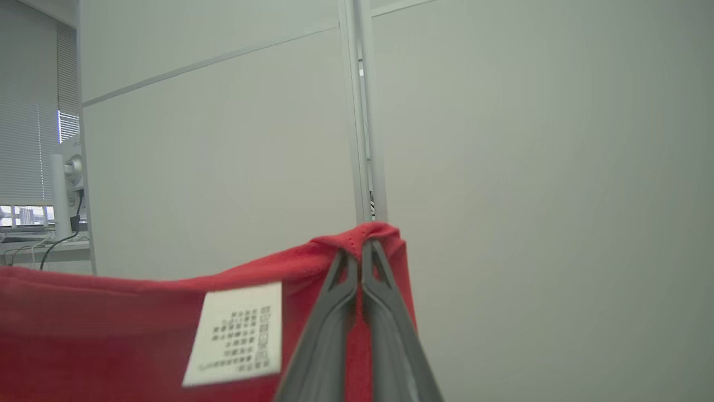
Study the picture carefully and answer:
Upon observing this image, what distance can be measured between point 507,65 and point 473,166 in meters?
0.214

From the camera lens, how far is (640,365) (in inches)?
18.43

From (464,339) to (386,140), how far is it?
471 mm

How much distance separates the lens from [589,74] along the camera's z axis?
510mm

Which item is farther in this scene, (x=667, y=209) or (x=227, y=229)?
(x=227, y=229)

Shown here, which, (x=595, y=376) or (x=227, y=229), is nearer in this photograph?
(x=595, y=376)

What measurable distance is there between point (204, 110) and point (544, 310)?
3.187 feet

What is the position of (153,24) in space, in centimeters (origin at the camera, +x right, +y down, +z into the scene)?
(-62.8, -61.0, 82.4)

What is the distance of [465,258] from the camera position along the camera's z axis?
0.586 m

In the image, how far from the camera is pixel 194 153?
79.3 centimetres

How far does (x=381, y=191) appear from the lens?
64.9cm

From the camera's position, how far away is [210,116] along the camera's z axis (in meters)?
0.774

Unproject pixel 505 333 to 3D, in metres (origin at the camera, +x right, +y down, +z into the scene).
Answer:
(0.301, 0.225, 0.550)

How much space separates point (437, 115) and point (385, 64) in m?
0.172

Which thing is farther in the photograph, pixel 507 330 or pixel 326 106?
pixel 326 106

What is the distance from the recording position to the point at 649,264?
18.75 inches

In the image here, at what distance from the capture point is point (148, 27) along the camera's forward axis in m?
0.831

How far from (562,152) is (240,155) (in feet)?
2.473

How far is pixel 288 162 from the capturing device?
2.339 feet

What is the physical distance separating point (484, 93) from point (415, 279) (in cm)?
42.4

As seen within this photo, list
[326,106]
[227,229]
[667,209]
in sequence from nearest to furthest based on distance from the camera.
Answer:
[667,209], [326,106], [227,229]

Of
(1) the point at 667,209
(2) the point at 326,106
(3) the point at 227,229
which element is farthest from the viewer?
(3) the point at 227,229

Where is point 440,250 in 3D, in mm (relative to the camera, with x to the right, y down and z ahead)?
(186, 64, 604)
